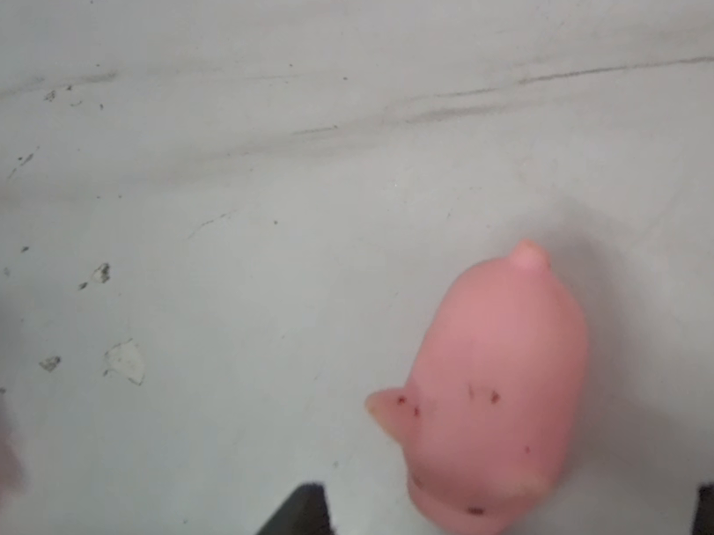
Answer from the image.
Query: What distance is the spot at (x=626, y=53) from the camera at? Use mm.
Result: 119
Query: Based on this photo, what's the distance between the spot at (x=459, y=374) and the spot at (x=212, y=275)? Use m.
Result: 0.080
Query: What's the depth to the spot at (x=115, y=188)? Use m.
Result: 0.179
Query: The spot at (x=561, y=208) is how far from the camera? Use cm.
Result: 12.1
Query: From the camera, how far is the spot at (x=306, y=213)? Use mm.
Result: 150
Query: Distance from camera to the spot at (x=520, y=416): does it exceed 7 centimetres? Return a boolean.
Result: True
